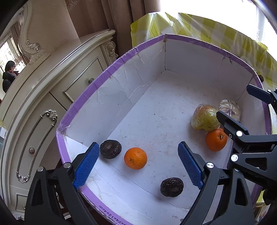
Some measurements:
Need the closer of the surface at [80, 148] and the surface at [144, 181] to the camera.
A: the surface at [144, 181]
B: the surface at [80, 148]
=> B
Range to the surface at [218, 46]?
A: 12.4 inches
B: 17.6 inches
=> A
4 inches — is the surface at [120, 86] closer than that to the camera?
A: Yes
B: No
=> B
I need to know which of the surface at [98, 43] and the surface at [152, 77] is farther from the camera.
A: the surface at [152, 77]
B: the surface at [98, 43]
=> B
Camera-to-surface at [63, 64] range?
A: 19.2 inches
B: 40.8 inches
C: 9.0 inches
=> C
